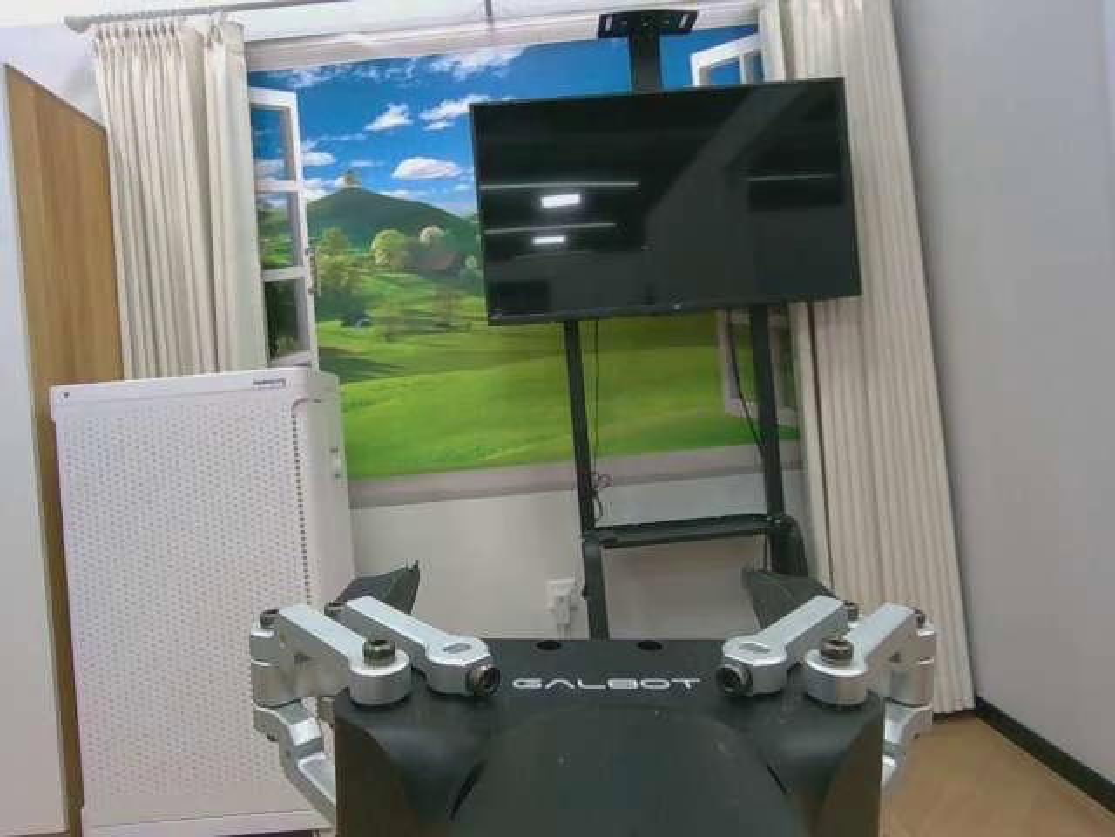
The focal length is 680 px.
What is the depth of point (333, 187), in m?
1.96
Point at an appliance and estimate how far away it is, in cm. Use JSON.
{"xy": [194, 592], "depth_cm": 144.2}
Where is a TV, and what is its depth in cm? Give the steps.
Position in the image: (666, 194)
Edges: (479, 215), (851, 189)
Apparent size = sqrt((851 - 479)^2 + (215 - 189)^2) = 373 px
Physical size ≈ 93.9 cm
Depth = focal length * physical size / apparent size = 680 * 93.9 / 373 = 171.2 cm
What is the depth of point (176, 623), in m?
1.44
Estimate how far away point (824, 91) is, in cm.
170.3
